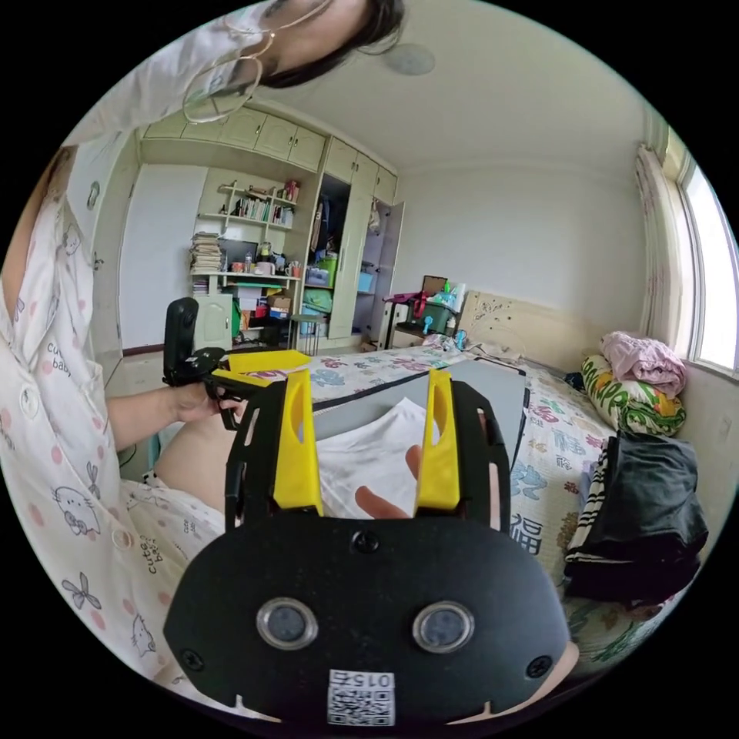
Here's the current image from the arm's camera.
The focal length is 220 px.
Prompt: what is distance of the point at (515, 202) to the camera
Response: The depth is 124.6 in.

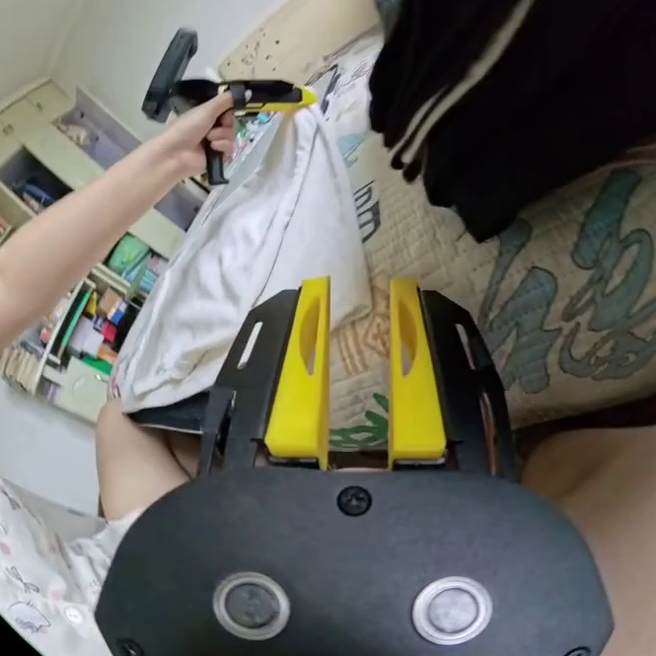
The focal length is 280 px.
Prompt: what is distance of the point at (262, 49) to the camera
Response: The depth is 104.7 in.

